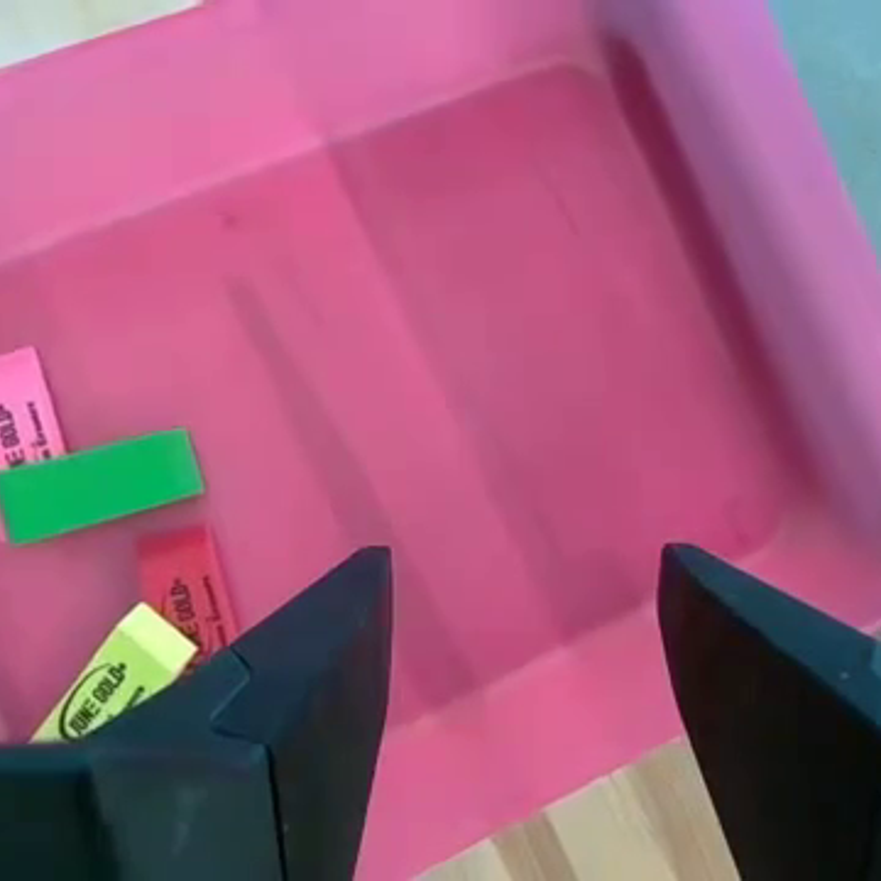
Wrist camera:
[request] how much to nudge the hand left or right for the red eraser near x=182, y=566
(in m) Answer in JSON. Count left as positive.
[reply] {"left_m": 0.09}
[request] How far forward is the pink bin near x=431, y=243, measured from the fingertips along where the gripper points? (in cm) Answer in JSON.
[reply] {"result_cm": 15}
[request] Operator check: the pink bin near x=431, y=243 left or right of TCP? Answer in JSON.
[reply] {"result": "left"}
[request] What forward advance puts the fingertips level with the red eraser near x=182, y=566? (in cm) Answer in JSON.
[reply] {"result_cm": 10}
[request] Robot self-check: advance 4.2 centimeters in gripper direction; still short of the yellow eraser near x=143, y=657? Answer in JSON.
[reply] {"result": true}
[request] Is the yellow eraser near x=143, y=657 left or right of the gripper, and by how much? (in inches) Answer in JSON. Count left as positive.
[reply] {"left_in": 4}
